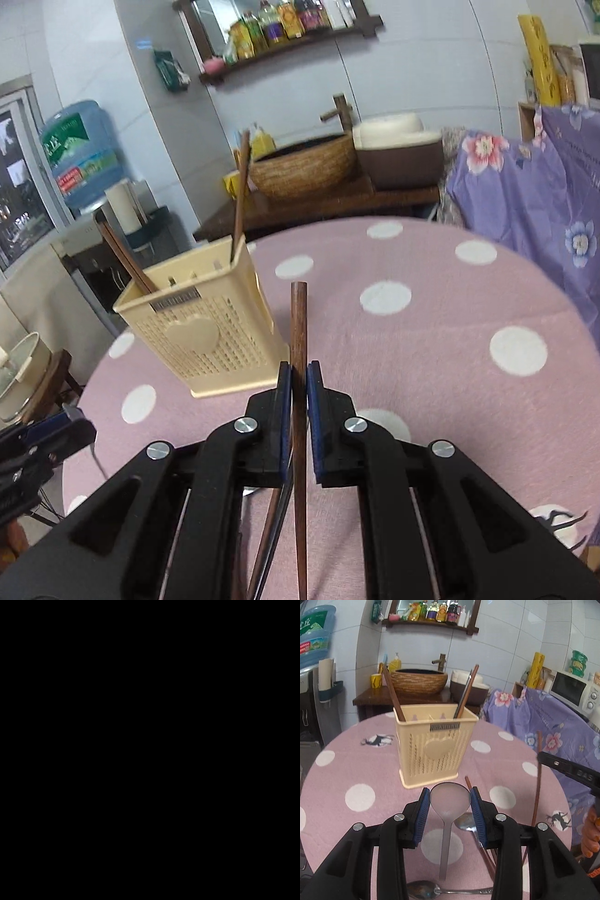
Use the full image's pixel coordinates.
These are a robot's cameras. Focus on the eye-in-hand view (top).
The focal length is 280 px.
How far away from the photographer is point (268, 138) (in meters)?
1.030

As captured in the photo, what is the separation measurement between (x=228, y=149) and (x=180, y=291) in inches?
44.44

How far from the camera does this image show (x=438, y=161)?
576mm

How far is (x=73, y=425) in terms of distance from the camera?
12.1 centimetres

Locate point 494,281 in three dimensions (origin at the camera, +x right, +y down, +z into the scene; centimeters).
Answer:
(26.3, -2.5, 31.9)

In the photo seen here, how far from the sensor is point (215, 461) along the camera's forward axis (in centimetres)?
6.3

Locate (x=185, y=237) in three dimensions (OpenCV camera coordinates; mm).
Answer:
(-439, -242, 1011)

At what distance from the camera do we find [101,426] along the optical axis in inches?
12.52

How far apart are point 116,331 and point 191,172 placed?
0.744m

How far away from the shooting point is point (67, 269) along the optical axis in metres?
0.842

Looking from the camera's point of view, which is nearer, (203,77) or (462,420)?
(462,420)

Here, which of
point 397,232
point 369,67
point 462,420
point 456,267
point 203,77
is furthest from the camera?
point 203,77

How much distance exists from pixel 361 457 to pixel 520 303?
1.089 feet

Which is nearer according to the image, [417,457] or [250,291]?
[417,457]

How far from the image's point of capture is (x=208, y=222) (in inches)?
37.29

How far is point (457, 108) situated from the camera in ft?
2.540

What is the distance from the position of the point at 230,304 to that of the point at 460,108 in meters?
1.132

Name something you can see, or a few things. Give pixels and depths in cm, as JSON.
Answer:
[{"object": "brown chopstick", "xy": [299, 323], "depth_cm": 12.2}]
